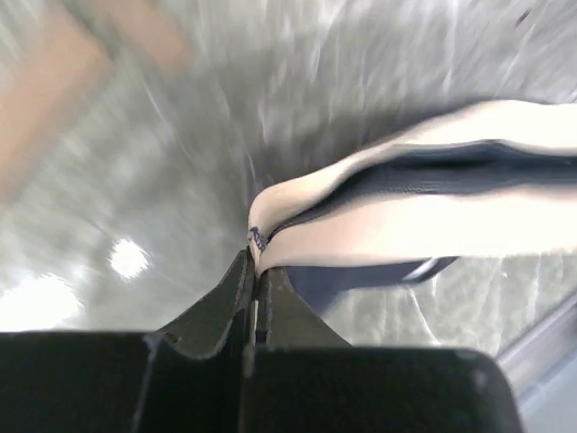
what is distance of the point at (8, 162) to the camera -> Looks like 0.202 m.
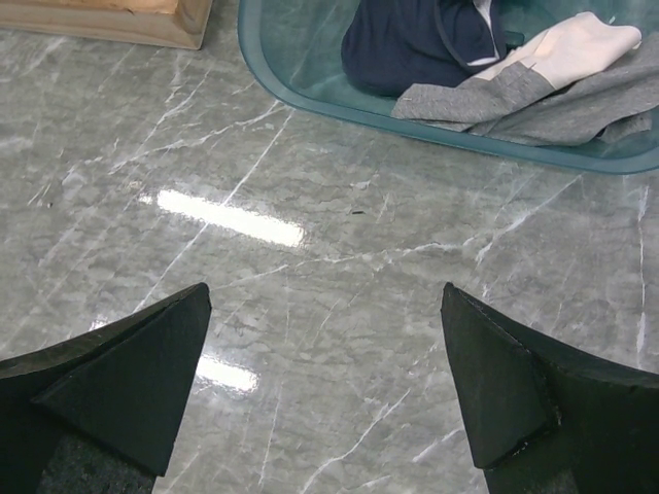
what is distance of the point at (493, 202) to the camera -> Looks like 0.359 m.
